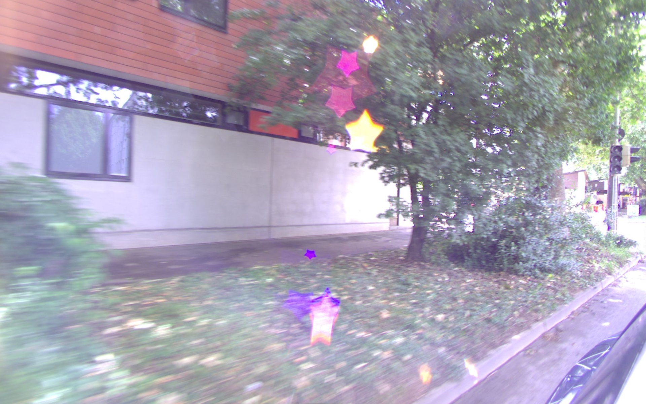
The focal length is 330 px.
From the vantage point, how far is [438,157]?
4825mm

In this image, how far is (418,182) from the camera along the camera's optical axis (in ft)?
18.1

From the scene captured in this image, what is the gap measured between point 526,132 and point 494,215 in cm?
229

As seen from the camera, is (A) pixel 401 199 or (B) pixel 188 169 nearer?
(A) pixel 401 199

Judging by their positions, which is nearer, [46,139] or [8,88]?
[46,139]

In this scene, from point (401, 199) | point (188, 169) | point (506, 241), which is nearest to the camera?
point (401, 199)

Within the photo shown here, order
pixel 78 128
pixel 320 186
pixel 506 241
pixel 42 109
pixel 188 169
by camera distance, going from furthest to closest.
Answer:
pixel 320 186 > pixel 188 169 > pixel 78 128 > pixel 42 109 > pixel 506 241

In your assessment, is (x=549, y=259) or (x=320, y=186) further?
(x=320, y=186)

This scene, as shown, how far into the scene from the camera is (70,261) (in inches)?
246

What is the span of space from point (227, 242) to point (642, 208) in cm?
3931

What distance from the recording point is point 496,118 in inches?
184

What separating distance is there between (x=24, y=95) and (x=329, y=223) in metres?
8.56

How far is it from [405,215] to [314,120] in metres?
1.96

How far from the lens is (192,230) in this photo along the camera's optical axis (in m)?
8.70

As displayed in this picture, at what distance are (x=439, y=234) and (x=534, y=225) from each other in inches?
66.4

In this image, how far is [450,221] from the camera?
5.35 m

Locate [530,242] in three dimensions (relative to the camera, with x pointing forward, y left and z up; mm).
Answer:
(6212, -3935, -800)

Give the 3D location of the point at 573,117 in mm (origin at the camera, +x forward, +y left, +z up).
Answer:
(4783, -3648, 1113)

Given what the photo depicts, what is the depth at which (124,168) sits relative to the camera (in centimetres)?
782

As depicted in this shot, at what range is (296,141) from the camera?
10.8m

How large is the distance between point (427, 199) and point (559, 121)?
240 cm

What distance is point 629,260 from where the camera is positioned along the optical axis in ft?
23.9

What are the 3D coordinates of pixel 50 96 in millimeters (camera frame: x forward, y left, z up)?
(6860, 5516, 2003)
